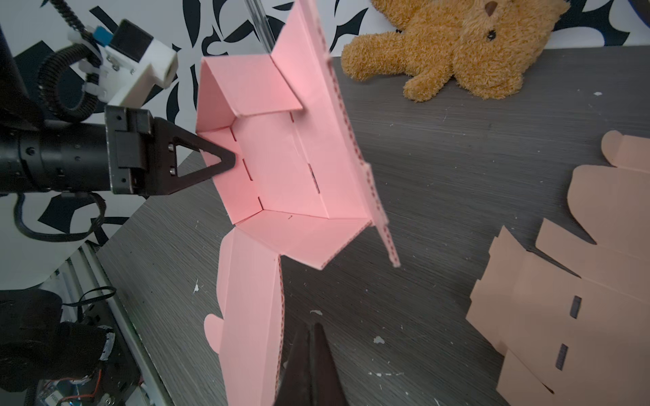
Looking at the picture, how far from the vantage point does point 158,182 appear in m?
0.210

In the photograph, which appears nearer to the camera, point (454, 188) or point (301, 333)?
point (301, 333)

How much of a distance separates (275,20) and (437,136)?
2.035 feet

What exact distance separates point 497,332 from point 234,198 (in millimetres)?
283

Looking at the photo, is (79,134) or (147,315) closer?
(79,134)

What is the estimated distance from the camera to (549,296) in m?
0.211

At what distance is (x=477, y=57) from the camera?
0.337 m

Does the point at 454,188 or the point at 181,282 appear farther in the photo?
the point at 181,282

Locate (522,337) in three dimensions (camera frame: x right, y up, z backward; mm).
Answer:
(191, -111, -203)

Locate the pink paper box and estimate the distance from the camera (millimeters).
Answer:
(281, 158), 194 millimeters

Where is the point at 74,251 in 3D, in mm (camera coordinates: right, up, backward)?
(-560, -104, -540)

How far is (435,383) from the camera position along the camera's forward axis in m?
0.207

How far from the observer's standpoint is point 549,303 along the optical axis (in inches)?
8.24

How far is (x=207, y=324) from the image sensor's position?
0.303 metres

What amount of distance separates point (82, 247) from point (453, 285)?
0.754 m

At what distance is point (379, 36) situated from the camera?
1.394 ft

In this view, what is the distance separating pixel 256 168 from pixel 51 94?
163 millimetres

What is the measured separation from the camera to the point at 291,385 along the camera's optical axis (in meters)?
0.064
